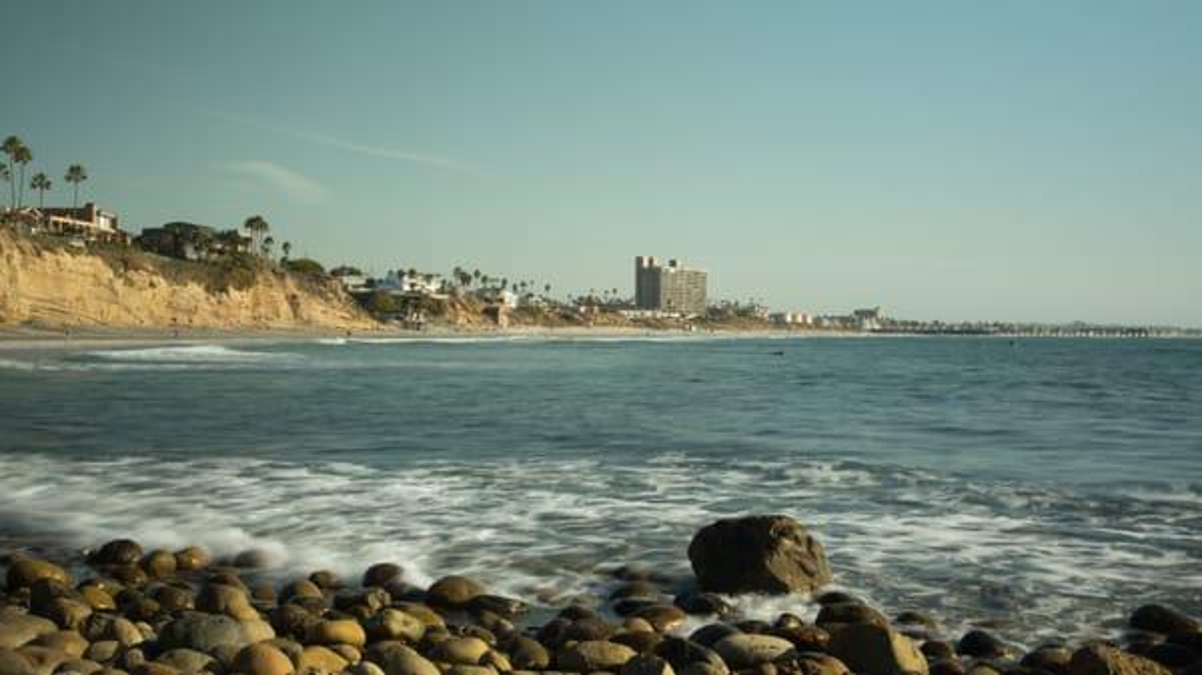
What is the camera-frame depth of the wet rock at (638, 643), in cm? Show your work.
Edge pixels: (610, 639), (660, 639)
Real size parallel to the image plane ≈ 36.7 cm
Size in the image = 660 - 610 = 50 px
Focal length ≈ 920 px
Distance = focal length × real size / size in the image = 920 × 36.7 / 50 = 675.3 cm
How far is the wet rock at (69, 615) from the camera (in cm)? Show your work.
Edge pixels: (39, 613), (92, 613)
Real size parallel to the image plane ≈ 39.1 cm
Size in the image = 92 - 39 = 53 px
Distance = focal length × real size / size in the image = 920 × 39.1 / 53 = 678.7 cm
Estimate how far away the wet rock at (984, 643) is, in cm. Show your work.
Edge pixels: (956, 644), (1005, 644)
Real size parallel to the image plane ≈ 37.4 cm
Size in the image = 1005 - 956 = 49 px
Distance = focal length × real size / size in the image = 920 × 37.4 / 49 = 702.2 cm
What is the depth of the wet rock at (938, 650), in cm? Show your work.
Edge pixels: (921, 649), (955, 649)
Real size parallel to the image plane ≈ 25.8 cm
Size in the image = 955 - 921 = 34 px
Distance = focal length × real size / size in the image = 920 × 25.8 / 34 = 698.1 cm
